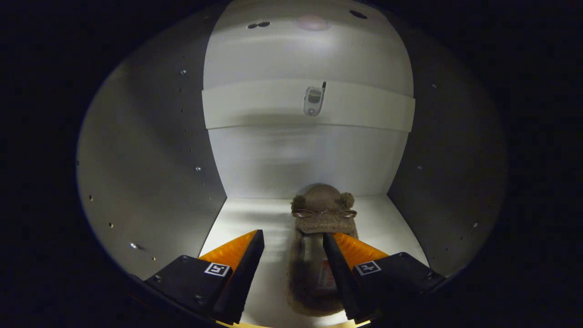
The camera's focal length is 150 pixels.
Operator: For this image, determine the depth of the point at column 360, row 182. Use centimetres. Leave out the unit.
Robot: 25.2
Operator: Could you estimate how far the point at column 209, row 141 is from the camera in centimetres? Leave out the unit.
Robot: 20.7
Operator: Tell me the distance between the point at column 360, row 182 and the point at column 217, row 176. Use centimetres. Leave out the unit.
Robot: 25.6
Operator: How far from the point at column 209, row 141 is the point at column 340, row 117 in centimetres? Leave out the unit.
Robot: 20.1
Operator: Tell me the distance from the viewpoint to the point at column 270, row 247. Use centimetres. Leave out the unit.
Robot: 18.0
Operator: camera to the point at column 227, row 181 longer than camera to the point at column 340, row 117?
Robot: yes
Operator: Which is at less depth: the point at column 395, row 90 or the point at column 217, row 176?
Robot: point at column 395, row 90
